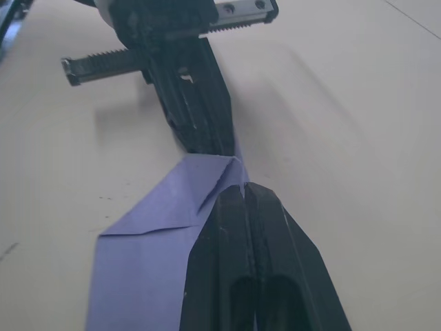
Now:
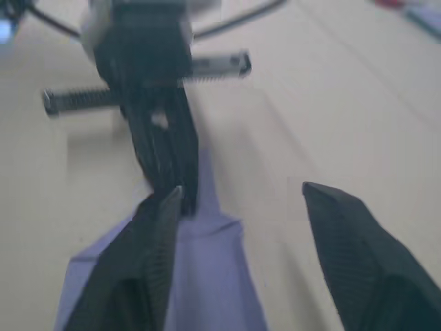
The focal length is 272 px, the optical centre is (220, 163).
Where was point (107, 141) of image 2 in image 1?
[134, 111]
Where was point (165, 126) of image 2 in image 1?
[195, 87]
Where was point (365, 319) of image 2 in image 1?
on the gripper
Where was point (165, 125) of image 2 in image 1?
[195, 86]
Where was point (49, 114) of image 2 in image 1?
[72, 86]
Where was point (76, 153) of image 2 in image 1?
[104, 125]
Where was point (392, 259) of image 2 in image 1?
on the gripper
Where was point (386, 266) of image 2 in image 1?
on the gripper
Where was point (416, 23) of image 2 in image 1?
out of view
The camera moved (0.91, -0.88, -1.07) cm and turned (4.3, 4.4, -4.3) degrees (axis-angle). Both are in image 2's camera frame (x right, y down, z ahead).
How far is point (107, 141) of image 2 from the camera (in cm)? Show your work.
Same point in image 1: (134, 111)
Lens distortion: small
Without the rotation = (134, 111) rotated by (-4.3, -4.4, 4.3) degrees = (115, 124)
Parallax in y = 124 - 141 = -17 px
Pixels from centre = 124 - 163 = -39 px
Depth = (focal length × move down - pixels from centre × move ahead) / parallax = (272 × (-0.88) - (-39) × (-1.07)) / (-17) = (-239.36 - 41.73) / (-17) = -281.09 / (-17) = 16.5 cm
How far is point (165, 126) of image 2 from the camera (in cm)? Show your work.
Same point in image 1: (195, 87)
Lens distortion: small
Without the rotation = (195, 87) rotated by (-4.3, -4.4, 4.3) degrees = (179, 106)
Parallax in y = 106 - 126 = -20 px
Pixels from centre = 106 - 163 = -57 px
Depth = (focal length × move down - pixels from centre × move ahead) / parallax = (272 × (-0.88) - (-57) × (-1.07)) / (-20) = (-239.36 - 60.99) / (-20) = -300.35 / (-20) = 15.0 cm
